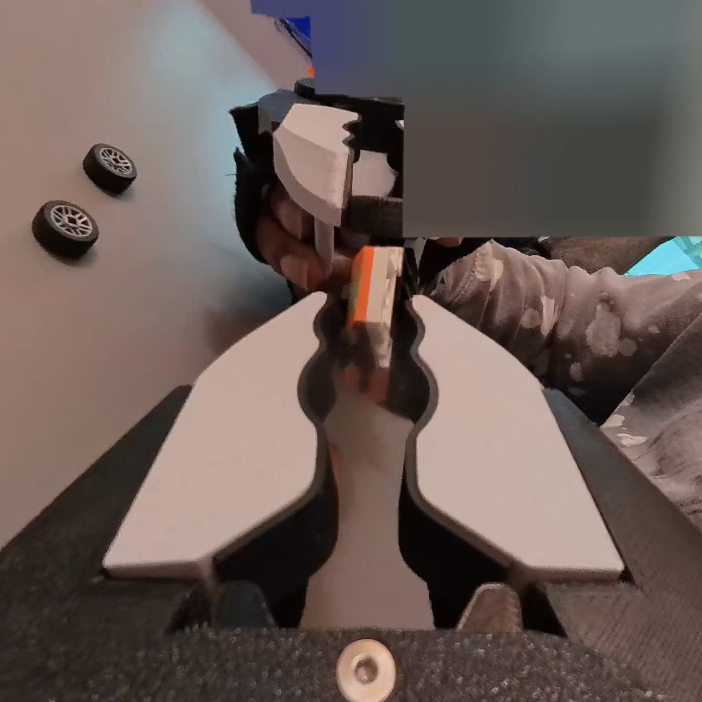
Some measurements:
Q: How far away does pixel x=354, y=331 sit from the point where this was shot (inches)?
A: roughly 4.4 inches
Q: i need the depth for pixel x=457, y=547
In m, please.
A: roughly 0.067 meters
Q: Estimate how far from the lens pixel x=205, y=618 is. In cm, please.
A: roughly 6.6 centimeters
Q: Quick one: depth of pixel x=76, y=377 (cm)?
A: roughly 17.4 centimeters
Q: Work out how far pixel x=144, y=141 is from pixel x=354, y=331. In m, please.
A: roughly 0.220 meters
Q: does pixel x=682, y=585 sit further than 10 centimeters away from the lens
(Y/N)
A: N
